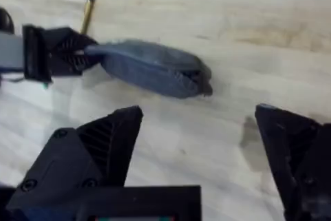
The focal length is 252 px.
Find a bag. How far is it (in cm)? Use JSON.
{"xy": [154, 66], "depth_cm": 39.0}
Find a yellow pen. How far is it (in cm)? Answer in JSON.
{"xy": [90, 11], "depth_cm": 59.0}
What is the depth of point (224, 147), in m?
0.416
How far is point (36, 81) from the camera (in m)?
0.445
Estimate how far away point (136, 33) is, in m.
0.526
